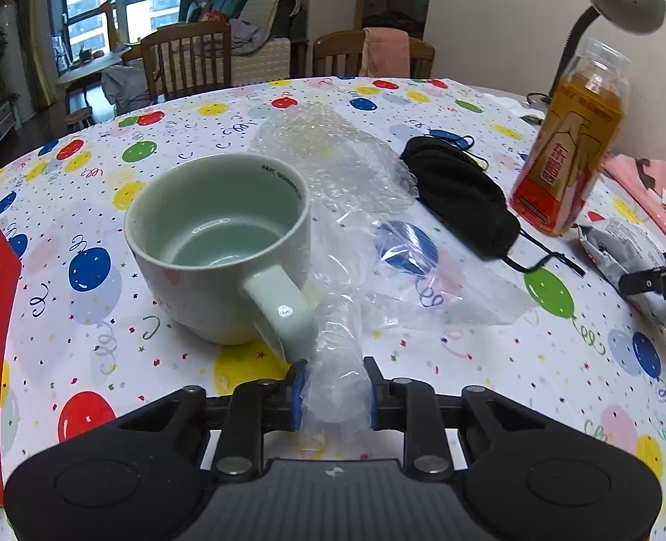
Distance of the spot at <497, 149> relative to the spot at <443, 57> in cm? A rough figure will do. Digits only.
77
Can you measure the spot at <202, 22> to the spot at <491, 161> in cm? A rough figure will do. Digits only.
155
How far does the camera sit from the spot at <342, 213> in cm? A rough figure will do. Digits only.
22
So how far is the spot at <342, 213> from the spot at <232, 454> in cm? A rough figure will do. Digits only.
18
